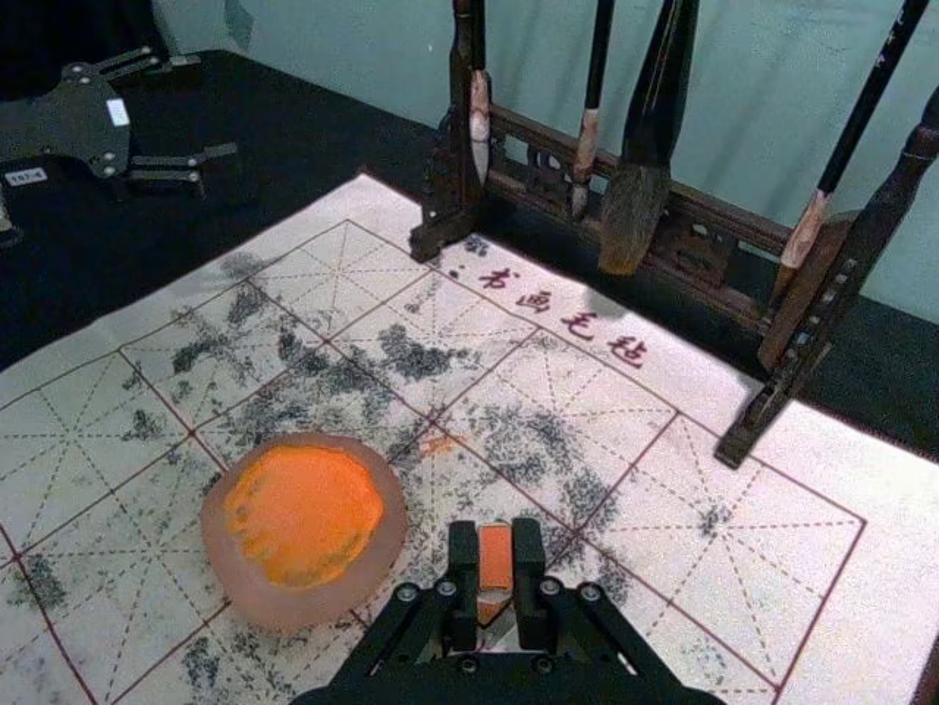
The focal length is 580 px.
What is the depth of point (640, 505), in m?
0.287
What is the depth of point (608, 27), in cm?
26.5
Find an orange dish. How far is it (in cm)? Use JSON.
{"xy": [304, 522], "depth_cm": 27.7}
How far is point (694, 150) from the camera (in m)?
0.408
